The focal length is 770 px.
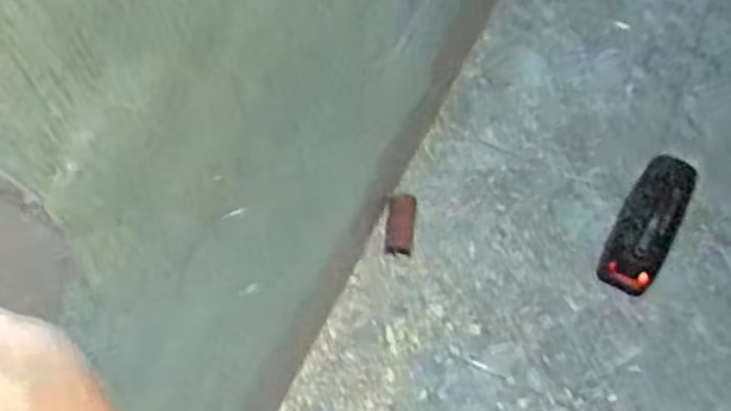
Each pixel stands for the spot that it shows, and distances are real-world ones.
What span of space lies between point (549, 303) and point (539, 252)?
0.356 ft

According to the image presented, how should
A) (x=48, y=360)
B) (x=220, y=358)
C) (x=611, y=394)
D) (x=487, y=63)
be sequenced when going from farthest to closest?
(x=487, y=63)
(x=611, y=394)
(x=220, y=358)
(x=48, y=360)

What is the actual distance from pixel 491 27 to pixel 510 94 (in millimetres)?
168

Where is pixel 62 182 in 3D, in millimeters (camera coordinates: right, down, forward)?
(-156, -12, 393)

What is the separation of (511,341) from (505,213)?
0.781ft

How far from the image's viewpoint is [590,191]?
136.9 cm

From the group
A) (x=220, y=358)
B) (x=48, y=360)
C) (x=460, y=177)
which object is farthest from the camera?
(x=460, y=177)

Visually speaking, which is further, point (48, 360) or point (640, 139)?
point (640, 139)

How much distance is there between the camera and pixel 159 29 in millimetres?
420

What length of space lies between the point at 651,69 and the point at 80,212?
133.5cm

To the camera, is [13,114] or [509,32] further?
[509,32]

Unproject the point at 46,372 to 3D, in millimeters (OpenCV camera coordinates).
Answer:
(-123, 64, 292)

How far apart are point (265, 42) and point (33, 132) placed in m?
0.250

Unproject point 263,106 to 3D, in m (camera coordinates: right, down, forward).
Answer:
(-0.082, -0.080, 0.620)

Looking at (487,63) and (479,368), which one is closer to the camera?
(479,368)

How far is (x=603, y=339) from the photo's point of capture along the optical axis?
123.6 centimetres

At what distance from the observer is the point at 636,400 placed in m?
1.200

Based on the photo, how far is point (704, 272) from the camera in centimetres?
130.5

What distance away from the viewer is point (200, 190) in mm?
555

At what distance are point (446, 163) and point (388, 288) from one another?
10.29 inches

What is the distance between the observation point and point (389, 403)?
116.4 centimetres

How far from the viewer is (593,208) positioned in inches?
53.14

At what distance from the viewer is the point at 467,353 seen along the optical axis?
1223 mm
